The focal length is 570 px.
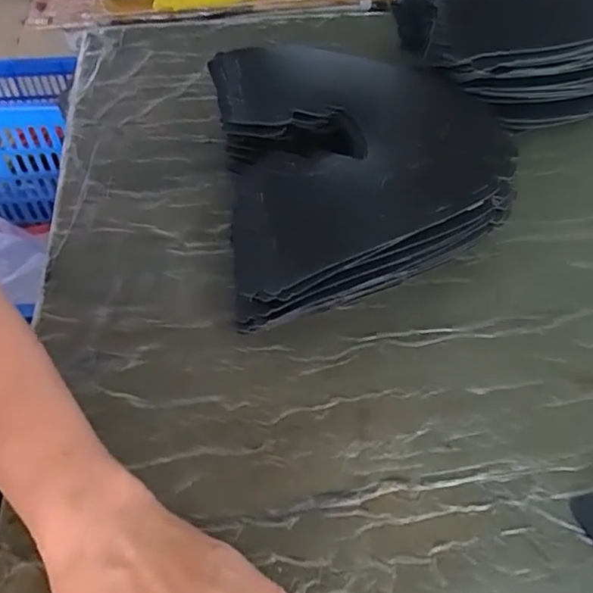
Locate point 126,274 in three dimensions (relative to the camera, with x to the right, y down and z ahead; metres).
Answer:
(-0.128, -0.018, 0.437)

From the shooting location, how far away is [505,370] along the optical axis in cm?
39.7

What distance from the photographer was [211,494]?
0.345 meters

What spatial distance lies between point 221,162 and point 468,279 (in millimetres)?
241

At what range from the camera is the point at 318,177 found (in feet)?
1.285

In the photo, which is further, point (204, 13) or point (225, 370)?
point (204, 13)

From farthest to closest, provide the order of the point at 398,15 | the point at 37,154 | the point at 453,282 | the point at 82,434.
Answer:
the point at 37,154, the point at 398,15, the point at 453,282, the point at 82,434

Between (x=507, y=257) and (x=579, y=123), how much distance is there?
18.8 centimetres

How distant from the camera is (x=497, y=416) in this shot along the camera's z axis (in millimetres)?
376

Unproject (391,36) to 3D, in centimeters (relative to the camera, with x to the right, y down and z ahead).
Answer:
(11.2, -30.6, 64.0)

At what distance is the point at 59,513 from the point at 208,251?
220 millimetres

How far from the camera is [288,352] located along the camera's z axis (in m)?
0.402

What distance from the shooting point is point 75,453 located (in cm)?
29.8

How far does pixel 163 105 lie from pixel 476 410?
16.01 inches

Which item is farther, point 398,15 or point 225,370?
point 398,15

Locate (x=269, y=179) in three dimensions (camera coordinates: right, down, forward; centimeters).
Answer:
(-1.8, -8.0, 38.3)

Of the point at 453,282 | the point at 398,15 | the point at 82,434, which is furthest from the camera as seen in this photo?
the point at 398,15

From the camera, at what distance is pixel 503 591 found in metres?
0.321

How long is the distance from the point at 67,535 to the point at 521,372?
0.292 meters

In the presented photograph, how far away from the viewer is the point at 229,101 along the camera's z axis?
45.0cm

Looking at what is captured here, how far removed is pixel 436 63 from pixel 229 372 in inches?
13.35

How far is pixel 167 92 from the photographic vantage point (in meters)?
0.569

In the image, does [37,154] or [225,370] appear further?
[37,154]
